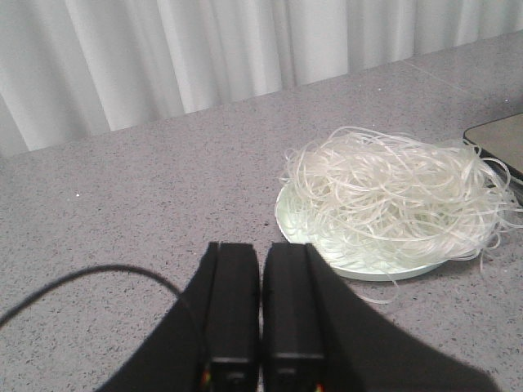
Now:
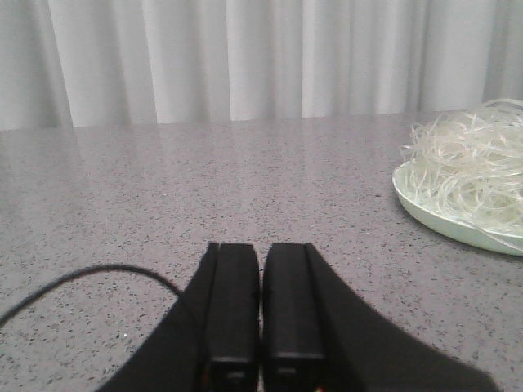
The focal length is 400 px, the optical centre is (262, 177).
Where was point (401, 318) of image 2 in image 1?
hidden
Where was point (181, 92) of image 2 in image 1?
[47, 110]
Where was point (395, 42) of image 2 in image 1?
[259, 25]
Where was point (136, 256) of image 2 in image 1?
[49, 369]
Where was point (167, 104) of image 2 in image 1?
[34, 126]
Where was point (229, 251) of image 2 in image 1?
on the gripper
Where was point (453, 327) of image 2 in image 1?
hidden
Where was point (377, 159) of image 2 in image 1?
[262, 168]
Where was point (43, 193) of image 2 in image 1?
out of view
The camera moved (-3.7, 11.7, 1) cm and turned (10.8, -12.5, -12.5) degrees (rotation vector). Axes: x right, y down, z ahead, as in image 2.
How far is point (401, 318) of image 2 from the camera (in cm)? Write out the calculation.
In image 1: hidden, so can't triangulate
Depth by eye ≈ 23.2 cm
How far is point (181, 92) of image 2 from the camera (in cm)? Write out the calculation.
In image 1: (47, 110)
Lens distortion: small
Corrected for the turn = (47, 110) rotated by (-10.8, 12.5, 12.5) degrees = (161, 157)
Shift in y = 157 - 92 = 65 px
Pixels from centre = 157 - 177 = -20 px
Depth = (focal length * move down - pixels from centre * move ahead) / shift = (400 * 11.7 - (-20) * 1) / 65 = (4680 - (-20)) / 65 = 4700 / 65 = 72.3 cm
